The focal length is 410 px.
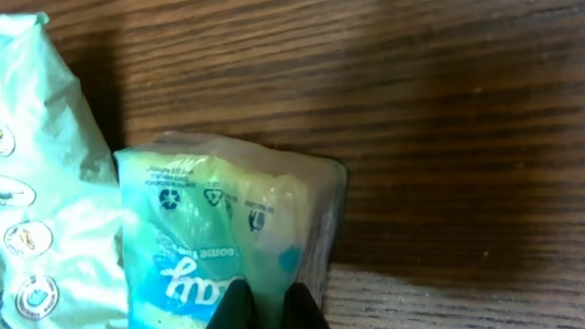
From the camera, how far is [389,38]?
9.1 cm

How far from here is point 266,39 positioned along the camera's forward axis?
0.331 feet

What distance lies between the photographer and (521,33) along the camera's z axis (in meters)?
0.082

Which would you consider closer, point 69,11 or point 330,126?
point 330,126

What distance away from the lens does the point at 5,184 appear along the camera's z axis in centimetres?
10.6

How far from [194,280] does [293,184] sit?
3.3 cm

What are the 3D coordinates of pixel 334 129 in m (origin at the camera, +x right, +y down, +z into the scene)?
(0.010, -0.009, 0.100)

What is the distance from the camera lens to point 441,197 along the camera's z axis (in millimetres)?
95

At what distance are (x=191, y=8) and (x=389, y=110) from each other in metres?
0.058

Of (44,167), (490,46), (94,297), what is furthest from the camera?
(94,297)

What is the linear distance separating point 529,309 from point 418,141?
0.046 m

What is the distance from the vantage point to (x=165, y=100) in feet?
0.381

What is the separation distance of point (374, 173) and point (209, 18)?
58mm

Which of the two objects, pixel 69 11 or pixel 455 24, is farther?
pixel 69 11

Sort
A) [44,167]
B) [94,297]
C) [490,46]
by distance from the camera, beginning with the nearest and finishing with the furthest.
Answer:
[490,46], [44,167], [94,297]

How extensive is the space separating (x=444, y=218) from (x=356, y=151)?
2.6 centimetres

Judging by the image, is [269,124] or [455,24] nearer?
[455,24]

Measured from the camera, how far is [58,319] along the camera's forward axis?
0.121 metres

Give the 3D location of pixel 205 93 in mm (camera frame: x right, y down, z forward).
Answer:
(-24, -20, 111)

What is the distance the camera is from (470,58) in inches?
3.38

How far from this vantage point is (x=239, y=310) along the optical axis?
7.7 cm

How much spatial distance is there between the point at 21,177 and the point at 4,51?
33 mm

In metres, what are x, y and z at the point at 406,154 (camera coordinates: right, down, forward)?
(0.027, -0.002, 0.096)
